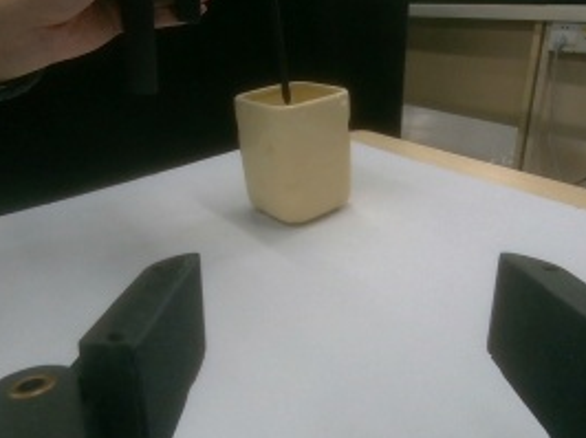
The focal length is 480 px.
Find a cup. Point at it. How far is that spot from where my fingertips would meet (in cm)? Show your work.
Where the fingertips would meet: at (341, 280), depth ~ 11.2 cm
Cup: at (291, 135), depth ~ 39.6 cm
Forward = object depth - fingertip depth = 39.6 - 11.2 = 28.4 cm
Right of the fingertips ~ -1.8 cm
Down from the fingertips ~ -10.4 cm
Total distance = sqrt(forward**2 + right**2 + down**2) = sqrt(28.4**2 + (-1.8)**2 + (-10.4)**2) = 30.3 cm
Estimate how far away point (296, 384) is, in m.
0.276
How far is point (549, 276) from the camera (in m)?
0.089
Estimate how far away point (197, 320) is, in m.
0.098
